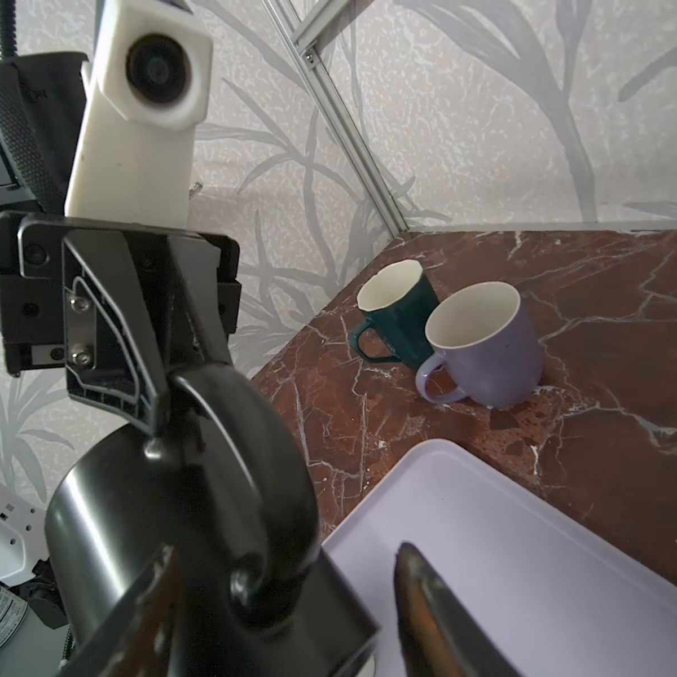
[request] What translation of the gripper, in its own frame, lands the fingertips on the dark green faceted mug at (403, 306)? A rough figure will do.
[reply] Right by 13 cm, down by 7 cm, forward by 33 cm.
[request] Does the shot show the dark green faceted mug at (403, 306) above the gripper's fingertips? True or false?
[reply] True.
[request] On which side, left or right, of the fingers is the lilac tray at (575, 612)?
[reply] Right.
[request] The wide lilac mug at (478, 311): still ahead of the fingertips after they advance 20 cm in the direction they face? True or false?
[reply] True.
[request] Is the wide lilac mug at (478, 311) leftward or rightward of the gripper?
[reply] Right.
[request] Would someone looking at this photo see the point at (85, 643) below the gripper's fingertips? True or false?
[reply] True.
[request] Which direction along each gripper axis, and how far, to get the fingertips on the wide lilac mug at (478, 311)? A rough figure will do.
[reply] Right by 20 cm, down by 6 cm, forward by 31 cm.
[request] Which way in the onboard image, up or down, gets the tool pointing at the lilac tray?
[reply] Down.
